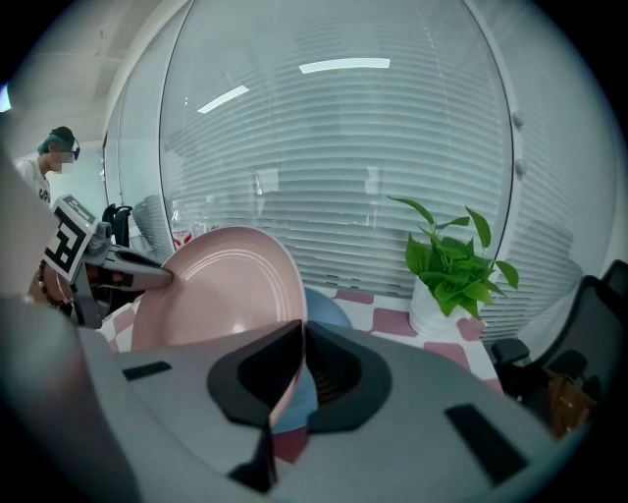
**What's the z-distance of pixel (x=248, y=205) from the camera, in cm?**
37.1 centimetres

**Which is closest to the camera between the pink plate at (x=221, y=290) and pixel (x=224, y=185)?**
The pink plate at (x=221, y=290)

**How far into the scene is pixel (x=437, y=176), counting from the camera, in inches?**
8.4 inches

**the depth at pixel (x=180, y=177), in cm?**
40.7 centimetres

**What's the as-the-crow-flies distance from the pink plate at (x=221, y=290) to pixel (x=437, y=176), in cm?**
40.6 centimetres

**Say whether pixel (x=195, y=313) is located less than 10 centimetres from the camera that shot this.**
No

